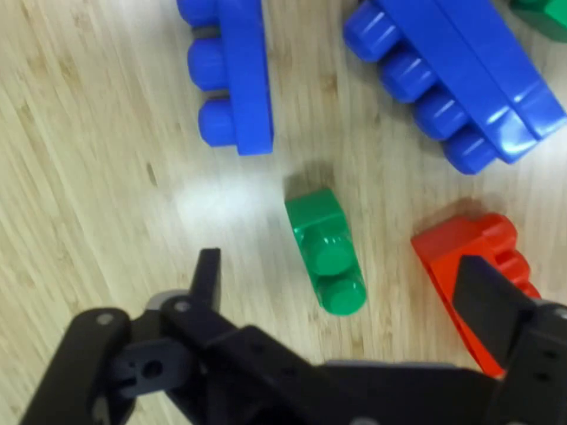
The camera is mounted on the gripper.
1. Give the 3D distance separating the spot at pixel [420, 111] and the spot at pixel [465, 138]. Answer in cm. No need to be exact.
About 3 centimetres
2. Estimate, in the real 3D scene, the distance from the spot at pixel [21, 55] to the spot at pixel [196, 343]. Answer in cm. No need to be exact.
About 21 centimetres
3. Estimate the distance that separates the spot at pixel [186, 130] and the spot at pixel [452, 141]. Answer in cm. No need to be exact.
About 15 centimetres
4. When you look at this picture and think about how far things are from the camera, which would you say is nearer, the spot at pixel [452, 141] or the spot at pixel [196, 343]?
The spot at pixel [196, 343]
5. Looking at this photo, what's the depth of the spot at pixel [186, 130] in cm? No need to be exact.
About 25 centimetres
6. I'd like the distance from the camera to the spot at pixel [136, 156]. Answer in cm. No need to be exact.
About 26 centimetres
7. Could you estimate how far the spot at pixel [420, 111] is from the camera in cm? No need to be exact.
About 24 centimetres
